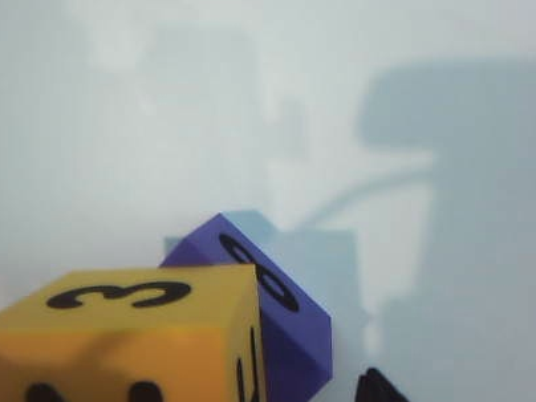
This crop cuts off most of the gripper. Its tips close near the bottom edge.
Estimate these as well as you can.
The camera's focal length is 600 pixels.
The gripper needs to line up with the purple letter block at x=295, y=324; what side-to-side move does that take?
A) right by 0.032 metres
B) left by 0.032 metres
A
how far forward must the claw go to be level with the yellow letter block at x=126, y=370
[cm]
0.9 centimetres
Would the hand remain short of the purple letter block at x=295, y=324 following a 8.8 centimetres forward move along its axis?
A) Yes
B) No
B
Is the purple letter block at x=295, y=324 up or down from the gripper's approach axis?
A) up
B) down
B
